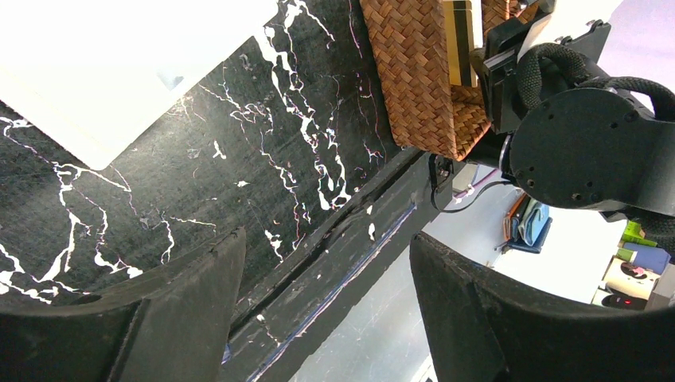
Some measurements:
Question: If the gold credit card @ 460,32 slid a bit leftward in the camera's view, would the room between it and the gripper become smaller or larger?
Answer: Smaller.

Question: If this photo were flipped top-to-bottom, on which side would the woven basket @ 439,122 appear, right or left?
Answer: Right.

